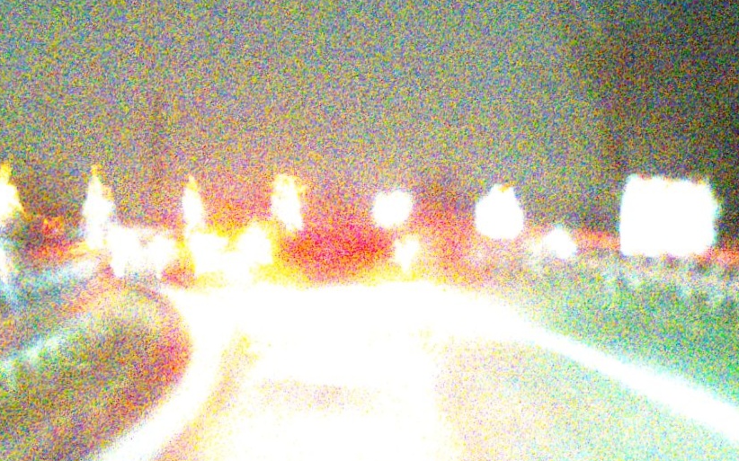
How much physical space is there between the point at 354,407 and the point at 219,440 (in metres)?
1.51

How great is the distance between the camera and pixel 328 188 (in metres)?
49.6

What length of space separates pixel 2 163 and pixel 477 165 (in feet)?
127

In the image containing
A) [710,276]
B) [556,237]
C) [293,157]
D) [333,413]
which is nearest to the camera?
[333,413]

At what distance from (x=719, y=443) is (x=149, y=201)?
54476mm

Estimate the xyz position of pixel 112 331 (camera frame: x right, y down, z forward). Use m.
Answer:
(-3.57, 1.35, 20.95)

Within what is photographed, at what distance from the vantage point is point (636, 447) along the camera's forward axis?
407 inches

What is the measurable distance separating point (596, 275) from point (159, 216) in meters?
30.9

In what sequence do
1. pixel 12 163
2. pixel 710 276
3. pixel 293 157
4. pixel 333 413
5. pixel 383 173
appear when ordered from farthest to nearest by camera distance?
pixel 12 163 > pixel 293 157 > pixel 383 173 > pixel 710 276 > pixel 333 413

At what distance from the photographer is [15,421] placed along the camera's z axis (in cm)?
1187

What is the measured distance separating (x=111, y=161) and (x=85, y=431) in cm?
5241

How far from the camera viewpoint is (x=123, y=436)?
11.3 metres

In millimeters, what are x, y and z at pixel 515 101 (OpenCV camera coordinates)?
(3541, -2974, 35064)

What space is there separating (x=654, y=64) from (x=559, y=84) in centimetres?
186

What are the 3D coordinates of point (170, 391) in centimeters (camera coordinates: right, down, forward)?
(-194, 151, 1457)

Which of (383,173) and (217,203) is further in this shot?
(217,203)

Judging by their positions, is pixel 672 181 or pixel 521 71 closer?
pixel 672 181

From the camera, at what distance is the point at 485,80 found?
3471 cm

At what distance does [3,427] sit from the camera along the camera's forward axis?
11567mm

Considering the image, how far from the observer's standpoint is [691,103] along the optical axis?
27553mm

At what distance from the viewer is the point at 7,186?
69.0 m

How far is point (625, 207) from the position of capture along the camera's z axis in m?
27.7

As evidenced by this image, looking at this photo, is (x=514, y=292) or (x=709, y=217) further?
(x=514, y=292)
